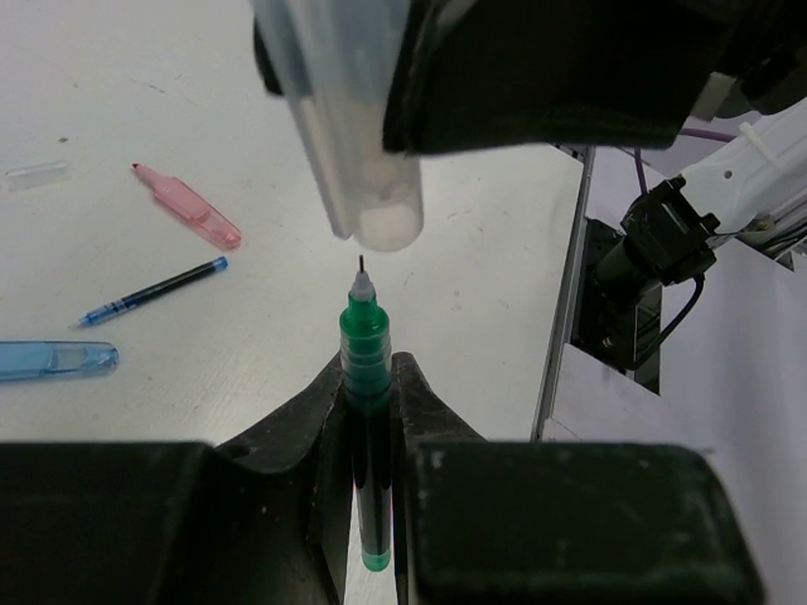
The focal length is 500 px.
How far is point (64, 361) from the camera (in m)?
0.327
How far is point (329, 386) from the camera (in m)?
0.111
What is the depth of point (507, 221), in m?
0.571
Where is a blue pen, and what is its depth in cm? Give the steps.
Position in the image: (27, 359)
Edge pixels: (59, 342), (59, 376)
Span in the image = 376 − 342 = 34 px
Real span ≈ 2.3 cm
Distance = focal length × real span / span in the image = 500 × 2.3 / 34 = 33.8 cm
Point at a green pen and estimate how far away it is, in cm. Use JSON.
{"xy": [362, 322], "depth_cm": 9.0}
